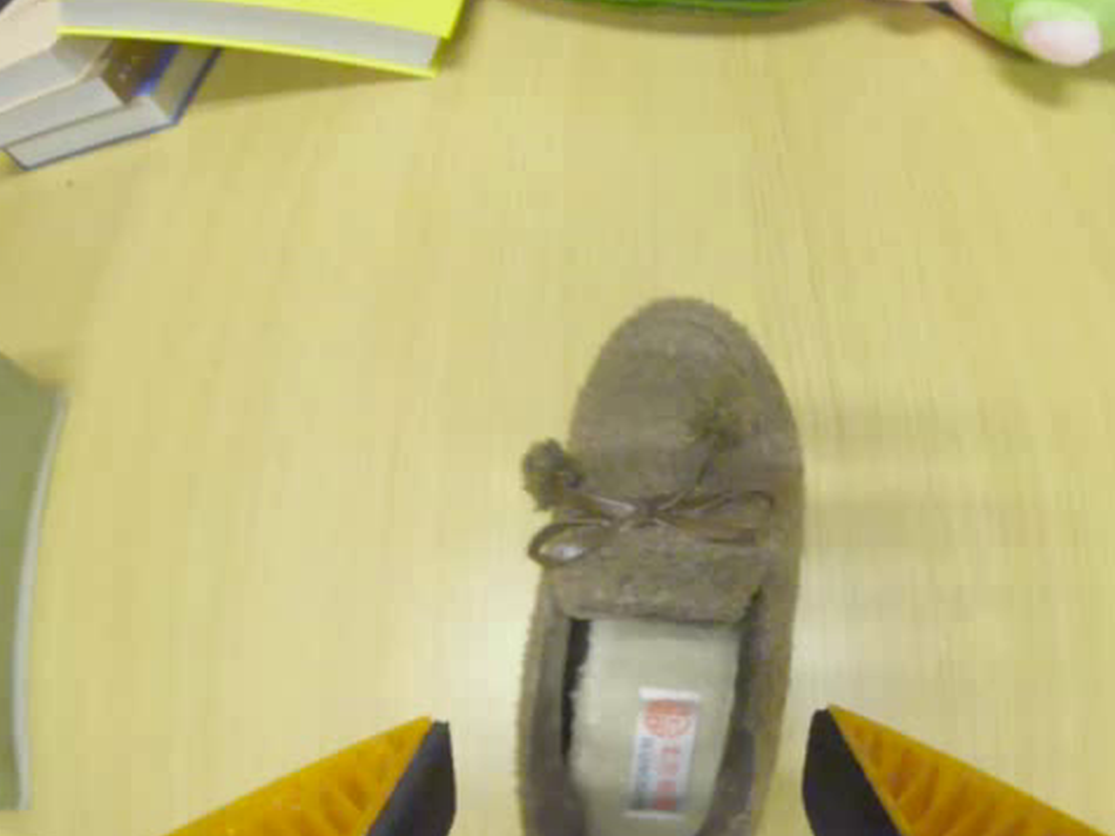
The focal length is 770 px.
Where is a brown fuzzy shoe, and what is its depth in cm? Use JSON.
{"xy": [667, 482], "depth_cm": 22.1}
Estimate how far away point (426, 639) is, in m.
0.29
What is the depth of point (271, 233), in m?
0.39
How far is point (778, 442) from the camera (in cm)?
23.3
